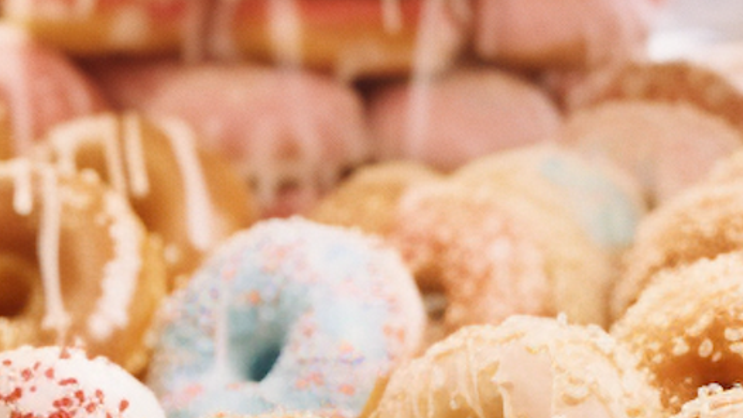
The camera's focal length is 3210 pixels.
[INFO] depth reading for the pink frosted donut at pixel [459, 117]: 1.16 m.
[INFO] further back: the point at [181, 360] or the point at [577, 74]: The point at [577, 74].
[INFO] distance from camera to the point at [466, 74]: 1.18 m.
[INFO] the point at [510, 26] distance to camera: 1.19 m.
[INFO] estimated 3D distance, the pink frosted donut at pixel [459, 117] to the point at [510, 26]: 0.05 m.
